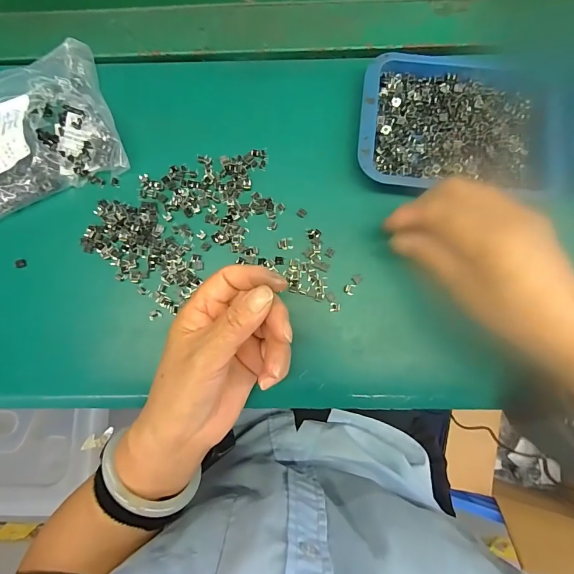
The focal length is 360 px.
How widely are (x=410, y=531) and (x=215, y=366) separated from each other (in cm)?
17.7

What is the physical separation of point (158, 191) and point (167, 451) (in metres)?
0.198

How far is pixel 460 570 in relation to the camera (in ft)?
0.793

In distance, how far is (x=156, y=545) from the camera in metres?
0.261

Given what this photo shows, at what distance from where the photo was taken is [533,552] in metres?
0.738

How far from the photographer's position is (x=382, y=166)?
0.302 meters

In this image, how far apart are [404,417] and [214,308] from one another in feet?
1.066

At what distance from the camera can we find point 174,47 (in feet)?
1.030

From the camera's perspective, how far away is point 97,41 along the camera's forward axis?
0.309 meters

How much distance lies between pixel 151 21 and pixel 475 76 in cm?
29.6

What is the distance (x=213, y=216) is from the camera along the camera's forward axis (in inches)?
11.64

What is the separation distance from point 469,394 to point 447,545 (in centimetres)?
9.7

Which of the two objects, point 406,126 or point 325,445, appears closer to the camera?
point 406,126

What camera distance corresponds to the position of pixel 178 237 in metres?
0.295

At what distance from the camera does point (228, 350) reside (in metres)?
0.223

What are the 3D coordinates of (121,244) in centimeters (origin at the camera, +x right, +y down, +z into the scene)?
(-13.7, -3.7, 29.1)

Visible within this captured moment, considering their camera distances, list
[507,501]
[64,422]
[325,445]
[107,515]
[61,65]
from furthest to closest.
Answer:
[507,501]
[64,422]
[325,445]
[61,65]
[107,515]

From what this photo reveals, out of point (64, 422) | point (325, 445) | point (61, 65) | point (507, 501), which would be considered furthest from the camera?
point (507, 501)

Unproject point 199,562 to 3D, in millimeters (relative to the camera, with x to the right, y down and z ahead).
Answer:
(-54, 164, 236)

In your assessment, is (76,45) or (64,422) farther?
(64,422)

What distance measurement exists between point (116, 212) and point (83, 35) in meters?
0.176

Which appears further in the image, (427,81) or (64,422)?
(64,422)

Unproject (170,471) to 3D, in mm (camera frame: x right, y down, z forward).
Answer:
(-77, 117, 245)
